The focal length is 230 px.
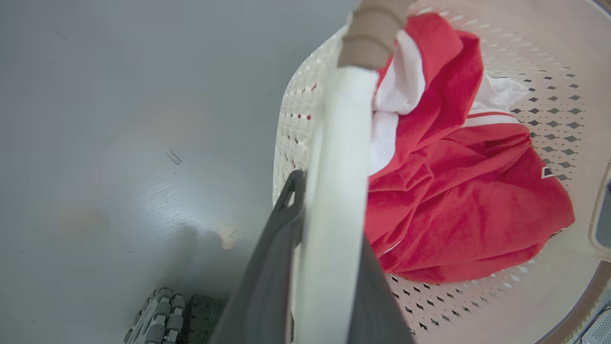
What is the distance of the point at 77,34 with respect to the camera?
269mm

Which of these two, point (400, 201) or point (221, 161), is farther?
point (221, 161)

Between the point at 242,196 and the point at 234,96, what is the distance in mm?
163

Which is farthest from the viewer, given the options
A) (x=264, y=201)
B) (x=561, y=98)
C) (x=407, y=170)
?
(x=264, y=201)

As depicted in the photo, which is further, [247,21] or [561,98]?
[247,21]

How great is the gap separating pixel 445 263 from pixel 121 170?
0.411m

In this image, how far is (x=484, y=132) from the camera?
0.671ft

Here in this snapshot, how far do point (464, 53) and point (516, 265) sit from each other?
20.7cm

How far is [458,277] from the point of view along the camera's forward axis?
20.7 cm

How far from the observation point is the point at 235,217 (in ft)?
1.317

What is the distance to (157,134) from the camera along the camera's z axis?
33.0 centimetres

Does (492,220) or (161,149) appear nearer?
(492,220)

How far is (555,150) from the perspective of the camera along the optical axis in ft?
0.689

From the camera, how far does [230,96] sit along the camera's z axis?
1.119 feet

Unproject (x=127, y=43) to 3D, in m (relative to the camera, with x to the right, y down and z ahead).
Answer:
(-0.225, -0.155, 0.289)

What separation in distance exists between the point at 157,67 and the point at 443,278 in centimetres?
41.1

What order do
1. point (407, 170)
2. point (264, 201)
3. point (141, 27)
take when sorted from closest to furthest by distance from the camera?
point (407, 170), point (141, 27), point (264, 201)

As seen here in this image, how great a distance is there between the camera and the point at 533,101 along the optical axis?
0.210 meters

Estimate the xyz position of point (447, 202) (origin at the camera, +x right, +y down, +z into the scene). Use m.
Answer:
(0.125, 0.034, 0.200)

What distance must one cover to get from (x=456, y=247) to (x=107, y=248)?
45.6 cm

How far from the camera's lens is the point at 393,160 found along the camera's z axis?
0.129 meters

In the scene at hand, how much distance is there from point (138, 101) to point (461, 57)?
1.193 ft

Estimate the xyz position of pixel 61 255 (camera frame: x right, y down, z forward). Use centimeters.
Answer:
(-35.5, 13.5, 32.1)
